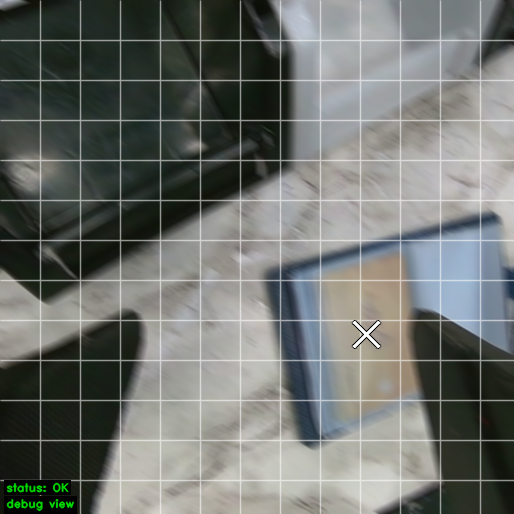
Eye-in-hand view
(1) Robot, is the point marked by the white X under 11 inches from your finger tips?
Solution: Yes
